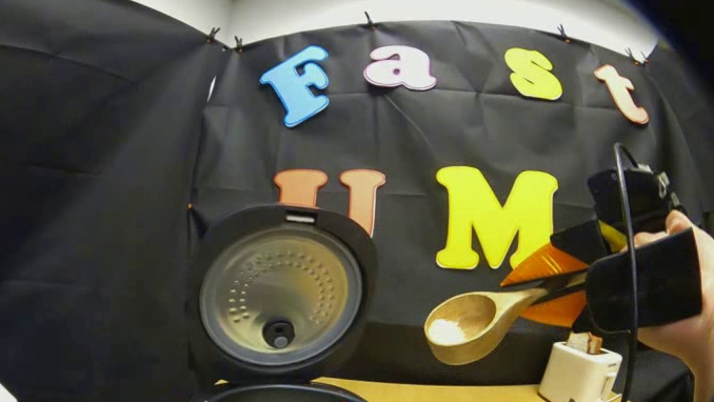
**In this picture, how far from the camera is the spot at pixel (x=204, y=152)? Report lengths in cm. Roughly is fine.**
98 cm.

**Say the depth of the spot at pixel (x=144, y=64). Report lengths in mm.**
832 mm.

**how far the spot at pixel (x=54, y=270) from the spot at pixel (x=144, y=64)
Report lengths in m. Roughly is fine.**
0.76 m.

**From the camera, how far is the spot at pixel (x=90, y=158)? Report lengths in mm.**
676 mm.

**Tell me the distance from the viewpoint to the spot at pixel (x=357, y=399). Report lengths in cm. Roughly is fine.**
32 cm.

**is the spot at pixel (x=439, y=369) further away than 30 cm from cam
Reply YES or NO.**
YES.

